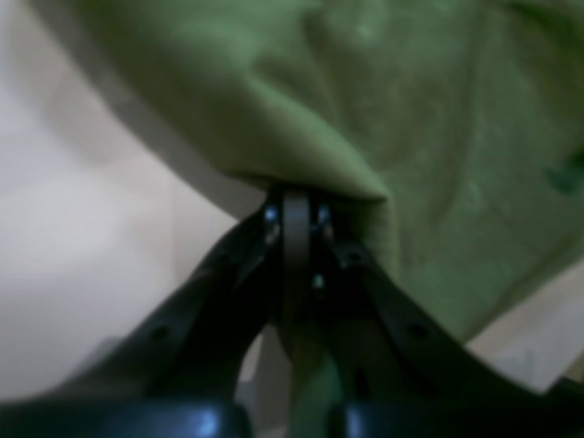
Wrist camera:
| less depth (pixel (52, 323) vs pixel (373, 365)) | pixel (373, 365) |
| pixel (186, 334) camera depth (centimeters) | 6 |
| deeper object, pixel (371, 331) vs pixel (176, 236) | pixel (176, 236) |
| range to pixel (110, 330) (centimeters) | 11 |
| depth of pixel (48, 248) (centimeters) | 10 |
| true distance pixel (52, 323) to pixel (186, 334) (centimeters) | 7 |
